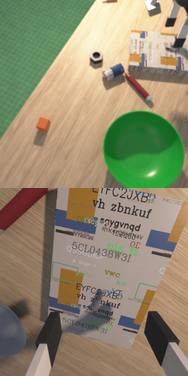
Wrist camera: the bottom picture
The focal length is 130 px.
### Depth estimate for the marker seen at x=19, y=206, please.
I'd estimate 15.8 centimeters.

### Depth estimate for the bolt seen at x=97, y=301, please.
I'd estimate 16.4 centimeters.

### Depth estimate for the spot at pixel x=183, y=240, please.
I'd estimate 15.9 centimeters.

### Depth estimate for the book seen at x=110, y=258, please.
I'd estimate 15.0 centimeters.

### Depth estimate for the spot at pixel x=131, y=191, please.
I'd estimate 12.3 centimeters.

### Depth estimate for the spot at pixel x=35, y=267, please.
I'd estimate 20.4 centimeters.

